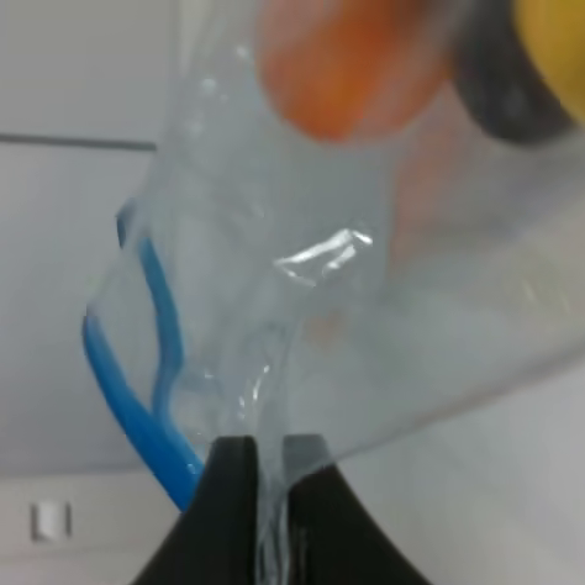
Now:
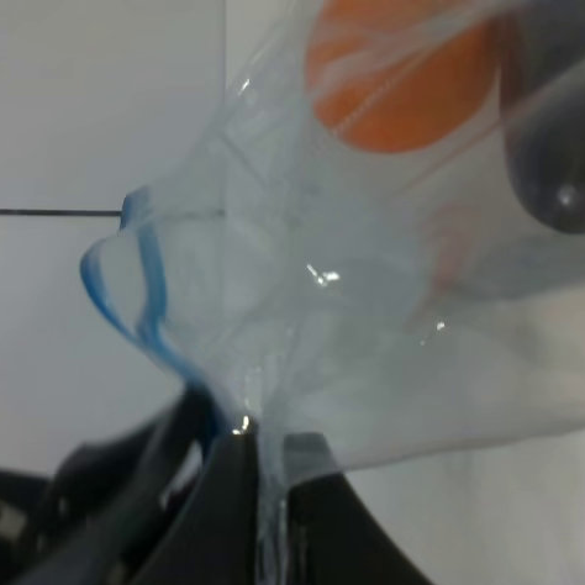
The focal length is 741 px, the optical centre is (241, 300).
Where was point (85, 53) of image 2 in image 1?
out of view
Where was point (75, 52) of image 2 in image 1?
out of view
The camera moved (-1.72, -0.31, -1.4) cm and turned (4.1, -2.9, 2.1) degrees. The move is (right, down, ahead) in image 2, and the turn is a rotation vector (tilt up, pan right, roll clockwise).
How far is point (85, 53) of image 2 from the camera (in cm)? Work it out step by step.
In image 1: out of view, so can't triangulate
Depth ≈ 52.4 cm
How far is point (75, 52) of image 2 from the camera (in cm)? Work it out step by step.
In image 1: out of view, so can't triangulate
Depth ≈ 52.5 cm
